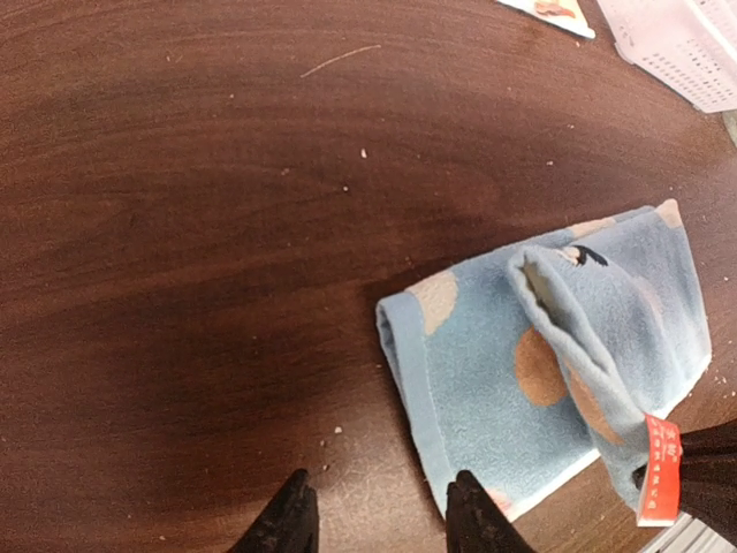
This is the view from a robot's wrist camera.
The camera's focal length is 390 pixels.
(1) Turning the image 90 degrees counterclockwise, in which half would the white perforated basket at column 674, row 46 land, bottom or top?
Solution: Top.
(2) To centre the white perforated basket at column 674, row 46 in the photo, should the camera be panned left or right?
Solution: Right.
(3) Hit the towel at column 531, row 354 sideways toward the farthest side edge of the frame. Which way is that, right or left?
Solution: Left.
